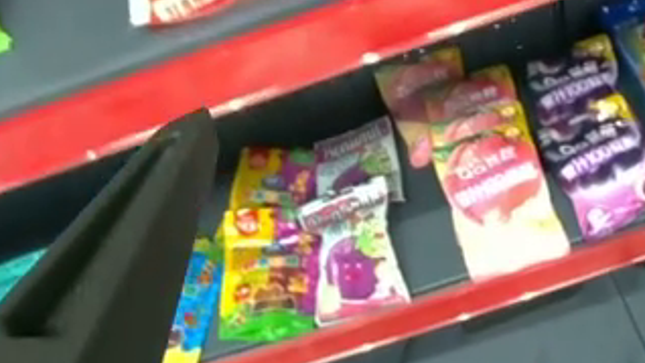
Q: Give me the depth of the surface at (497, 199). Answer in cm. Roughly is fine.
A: 73 centimetres
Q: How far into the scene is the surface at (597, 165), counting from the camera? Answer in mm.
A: 713 millimetres
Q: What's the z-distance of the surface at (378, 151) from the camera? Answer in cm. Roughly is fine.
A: 84 centimetres
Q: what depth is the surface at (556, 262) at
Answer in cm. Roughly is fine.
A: 70 centimetres
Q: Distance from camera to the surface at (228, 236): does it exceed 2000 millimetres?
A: No
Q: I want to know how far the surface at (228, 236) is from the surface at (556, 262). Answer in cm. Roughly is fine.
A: 39 centimetres
